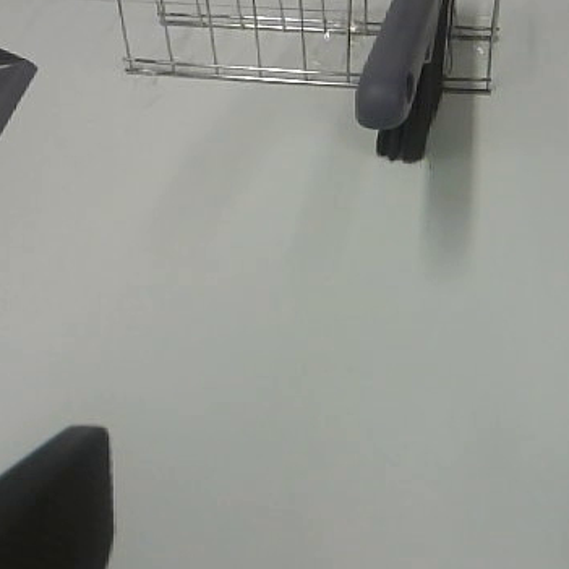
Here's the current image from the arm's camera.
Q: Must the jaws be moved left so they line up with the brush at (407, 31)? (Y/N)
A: N
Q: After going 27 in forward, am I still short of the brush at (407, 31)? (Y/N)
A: N
